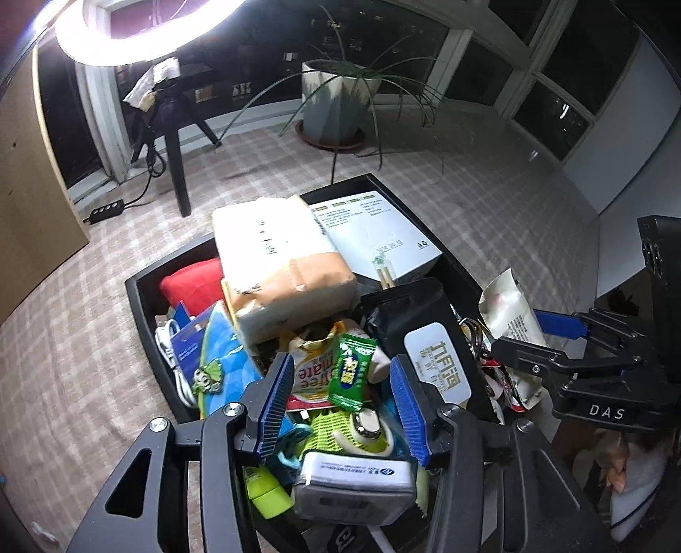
In this image, the depth of the green wrapper at x=351, y=371 is roughly 16 cm.
Measured from the camera, the farther of the spot at x=190, y=277 and the grey pouch at x=356, y=483 is the spot at x=190, y=277.
Relative to the camera, the coffee sachet at x=310, y=371 sits at a depth of 17 cm.
The distance from the green wrapper at x=351, y=371 to the black tray at x=143, y=298 is 21 cm.
The scene depth at the black tray at x=143, y=298 is 20 cm.
Relative to the camera, the spot at x=443, y=84 sits at a depth of 62 cm.
Measured point to point, the spot at x=443, y=84 and the coffee sachet at x=310, y=371 are 93 cm apart.
